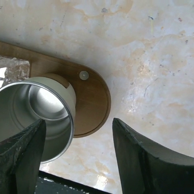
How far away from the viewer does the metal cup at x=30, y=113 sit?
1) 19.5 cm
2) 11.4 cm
1) 19.5 cm
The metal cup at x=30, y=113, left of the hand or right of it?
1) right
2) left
2) left
